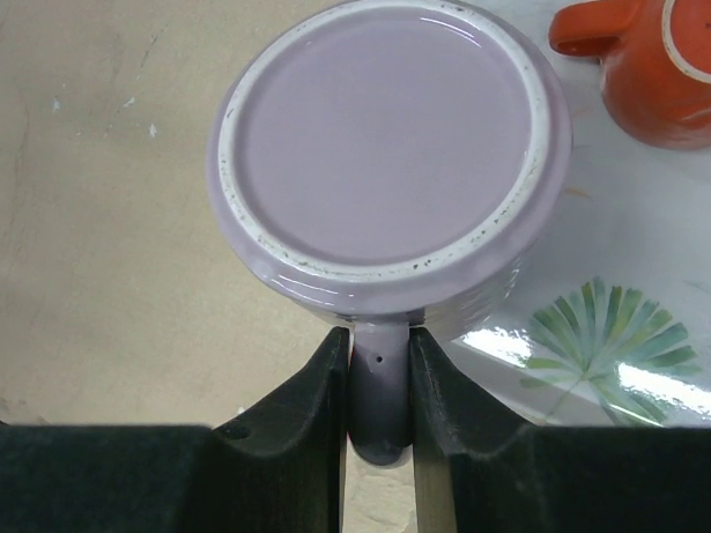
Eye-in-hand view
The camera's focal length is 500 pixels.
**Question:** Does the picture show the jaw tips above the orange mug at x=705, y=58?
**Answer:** nope

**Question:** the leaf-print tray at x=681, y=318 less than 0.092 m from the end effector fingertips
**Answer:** nope

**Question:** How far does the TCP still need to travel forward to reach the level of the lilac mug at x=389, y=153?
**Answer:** roughly 3 cm

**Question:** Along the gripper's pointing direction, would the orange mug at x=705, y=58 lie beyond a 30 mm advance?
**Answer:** yep

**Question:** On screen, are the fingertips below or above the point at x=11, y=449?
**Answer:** above

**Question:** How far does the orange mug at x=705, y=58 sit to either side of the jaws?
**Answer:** right by 9 cm

